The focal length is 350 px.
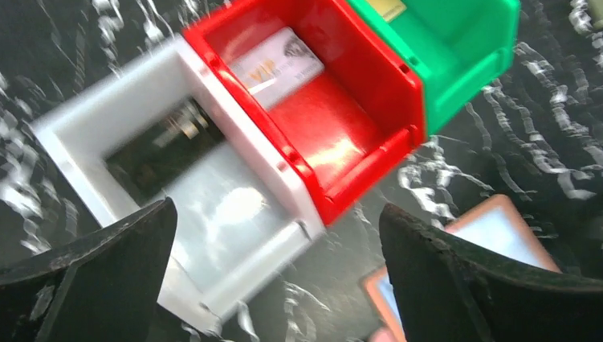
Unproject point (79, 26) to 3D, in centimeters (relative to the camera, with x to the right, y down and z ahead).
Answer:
(-21.3, -13.9, 31.5)

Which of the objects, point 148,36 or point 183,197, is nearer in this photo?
point 183,197

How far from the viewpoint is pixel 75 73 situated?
1.002 feet

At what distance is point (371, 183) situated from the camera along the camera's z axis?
0.967ft

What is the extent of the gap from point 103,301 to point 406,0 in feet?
1.27

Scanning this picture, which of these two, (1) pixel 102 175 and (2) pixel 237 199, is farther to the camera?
(2) pixel 237 199

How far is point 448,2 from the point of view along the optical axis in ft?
1.09

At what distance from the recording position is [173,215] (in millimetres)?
146

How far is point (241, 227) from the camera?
0.30m

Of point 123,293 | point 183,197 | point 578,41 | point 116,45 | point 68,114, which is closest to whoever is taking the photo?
point 123,293

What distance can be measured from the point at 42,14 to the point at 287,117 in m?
0.25

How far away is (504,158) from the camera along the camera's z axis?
0.35 m

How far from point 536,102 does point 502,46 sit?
9.3 centimetres

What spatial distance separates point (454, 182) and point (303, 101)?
0.538 feet

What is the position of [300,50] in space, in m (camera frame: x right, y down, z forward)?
(-0.001, -0.117, 0.336)

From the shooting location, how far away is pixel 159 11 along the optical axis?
332 mm

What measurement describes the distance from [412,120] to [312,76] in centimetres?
10.4

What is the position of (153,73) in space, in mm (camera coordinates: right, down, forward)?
(-107, -70, 243)

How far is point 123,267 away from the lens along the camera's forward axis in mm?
98

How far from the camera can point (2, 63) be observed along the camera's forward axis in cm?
29.7

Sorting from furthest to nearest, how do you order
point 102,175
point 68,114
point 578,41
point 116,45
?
1. point 578,41
2. point 116,45
3. point 102,175
4. point 68,114

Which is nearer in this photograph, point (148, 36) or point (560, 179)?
point (148, 36)

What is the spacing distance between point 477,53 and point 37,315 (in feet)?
1.27
